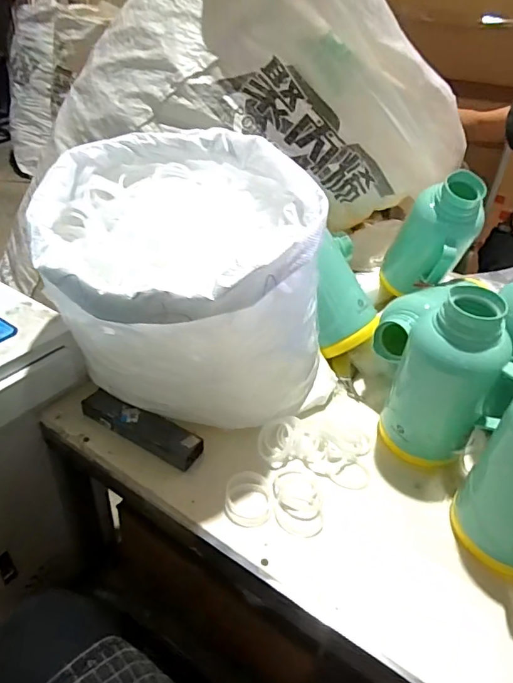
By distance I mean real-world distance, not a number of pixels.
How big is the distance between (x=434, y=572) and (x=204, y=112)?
81.0 centimetres

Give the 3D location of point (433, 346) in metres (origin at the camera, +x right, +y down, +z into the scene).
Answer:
(0.224, 0.006, 0.593)

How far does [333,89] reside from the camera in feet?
2.878

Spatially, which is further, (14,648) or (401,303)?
(401,303)

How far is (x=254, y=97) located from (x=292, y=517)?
2.357 ft

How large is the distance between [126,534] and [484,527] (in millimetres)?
631

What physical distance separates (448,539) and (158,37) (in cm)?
96.0

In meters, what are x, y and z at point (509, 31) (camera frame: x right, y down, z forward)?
(1.132, -1.390, 2.099)

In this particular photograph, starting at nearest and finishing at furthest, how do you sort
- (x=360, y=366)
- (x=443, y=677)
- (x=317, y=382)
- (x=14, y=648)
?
(x=14, y=648) < (x=443, y=677) < (x=317, y=382) < (x=360, y=366)

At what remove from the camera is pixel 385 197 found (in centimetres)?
98.7

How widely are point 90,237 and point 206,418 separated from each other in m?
0.277

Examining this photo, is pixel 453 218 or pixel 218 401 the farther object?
pixel 453 218

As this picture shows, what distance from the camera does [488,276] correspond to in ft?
3.807

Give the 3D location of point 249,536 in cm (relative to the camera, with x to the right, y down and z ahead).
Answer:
(-0.9, 24.4, 58.8)

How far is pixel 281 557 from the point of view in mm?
571

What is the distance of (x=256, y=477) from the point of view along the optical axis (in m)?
0.648

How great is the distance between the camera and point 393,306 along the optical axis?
30.52 inches

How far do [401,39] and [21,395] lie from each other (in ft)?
2.856

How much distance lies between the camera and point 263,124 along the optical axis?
2.832 ft

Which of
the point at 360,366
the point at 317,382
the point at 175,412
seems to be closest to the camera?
the point at 175,412

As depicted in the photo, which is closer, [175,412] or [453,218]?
[175,412]

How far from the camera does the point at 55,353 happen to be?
685mm

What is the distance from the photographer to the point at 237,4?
80.2cm
